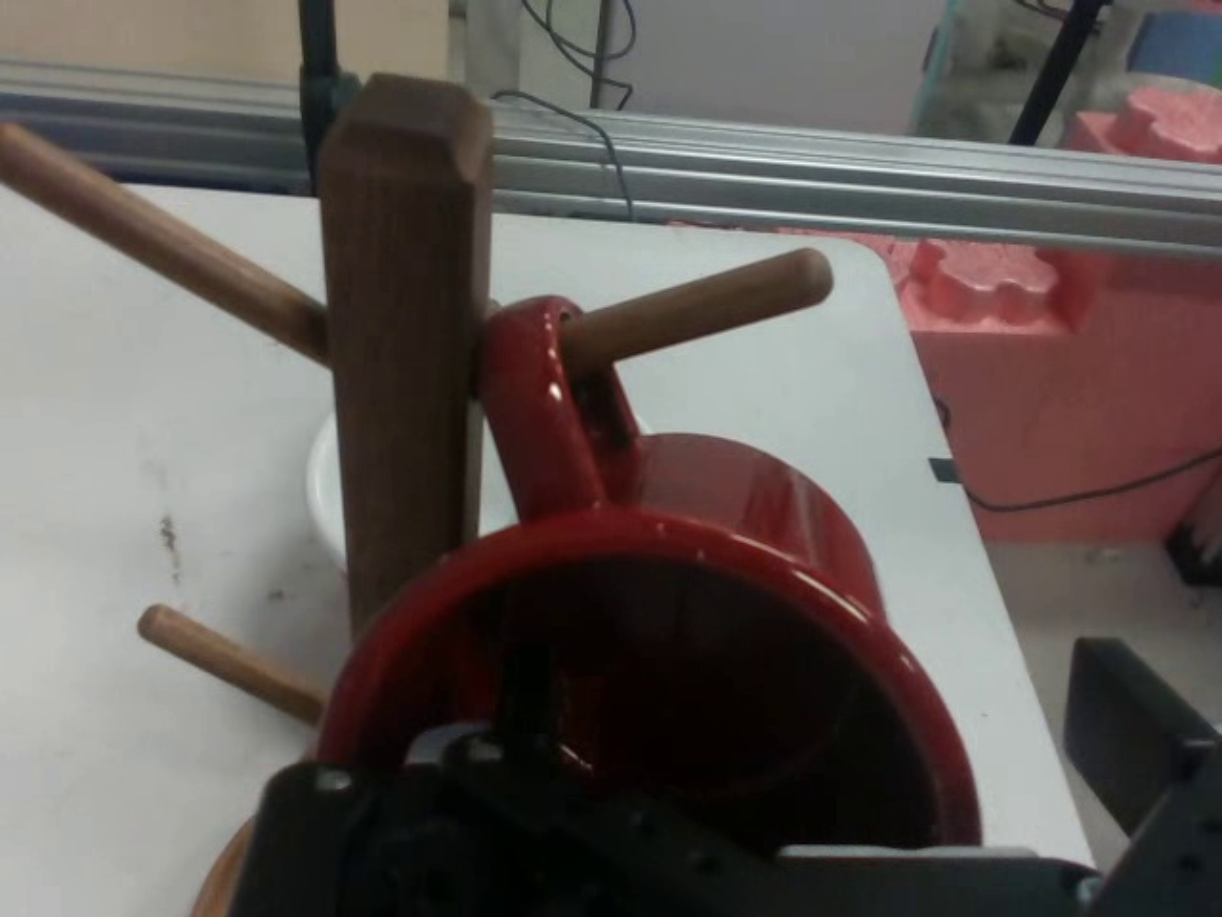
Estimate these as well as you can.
How long is it, the peg? In inches, please. Reply in plain English. -> Maybe 1.8 in.
What's the distance between the peg located at [709, 308] and the mug located at [764, 572]? In inches, please. Reply in plain English. -> 1.8 in or so.
depth from camera for the post
In inches, please. Reply in plain English. -> It's about 7.2 in away.
